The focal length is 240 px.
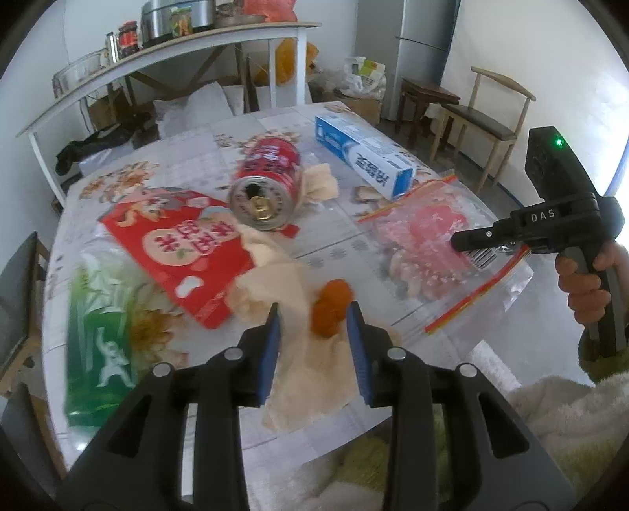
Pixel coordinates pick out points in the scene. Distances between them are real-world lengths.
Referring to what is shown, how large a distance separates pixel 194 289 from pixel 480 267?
0.797ft

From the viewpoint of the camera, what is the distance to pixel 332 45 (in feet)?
5.002

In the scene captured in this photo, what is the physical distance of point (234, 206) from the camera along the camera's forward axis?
0.207m

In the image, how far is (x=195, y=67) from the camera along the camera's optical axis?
1278 mm

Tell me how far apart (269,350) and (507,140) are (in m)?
1.363

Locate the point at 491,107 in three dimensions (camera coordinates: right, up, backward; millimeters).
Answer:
(1134, 922, -1035)

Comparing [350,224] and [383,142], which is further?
[383,142]

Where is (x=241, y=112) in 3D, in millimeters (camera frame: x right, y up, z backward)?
(-420, 779, -1164)

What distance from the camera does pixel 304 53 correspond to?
0.612 m

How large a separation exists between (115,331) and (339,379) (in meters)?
0.162

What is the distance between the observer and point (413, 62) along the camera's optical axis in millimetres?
1289

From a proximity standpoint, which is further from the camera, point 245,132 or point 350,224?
point 245,132

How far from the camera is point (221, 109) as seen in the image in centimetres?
107.3

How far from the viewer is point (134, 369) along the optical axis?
140 millimetres

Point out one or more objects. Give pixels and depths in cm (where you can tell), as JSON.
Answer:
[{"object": "red carton", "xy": [177, 252], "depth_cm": 18.2}, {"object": "glossy green packet", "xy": [98, 334]}]

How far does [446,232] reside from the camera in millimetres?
210

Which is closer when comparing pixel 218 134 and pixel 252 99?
pixel 218 134

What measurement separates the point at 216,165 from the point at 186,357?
0.286m
